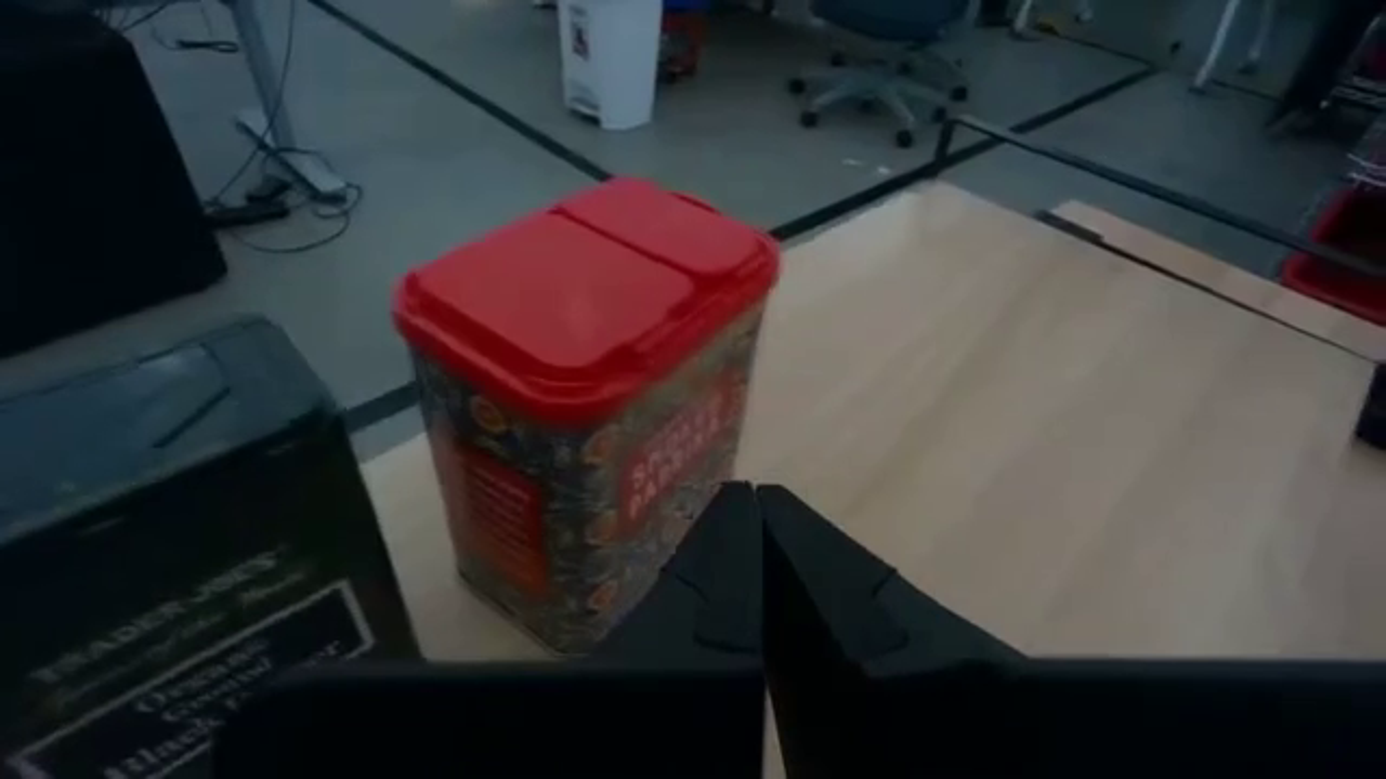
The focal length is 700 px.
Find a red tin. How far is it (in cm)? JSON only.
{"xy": [579, 405], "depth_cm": 10.7}
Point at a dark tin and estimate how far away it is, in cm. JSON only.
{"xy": [176, 539], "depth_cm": 8.7}
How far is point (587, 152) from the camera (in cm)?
247.6
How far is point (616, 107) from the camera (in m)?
2.619
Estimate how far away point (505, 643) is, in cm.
15.5
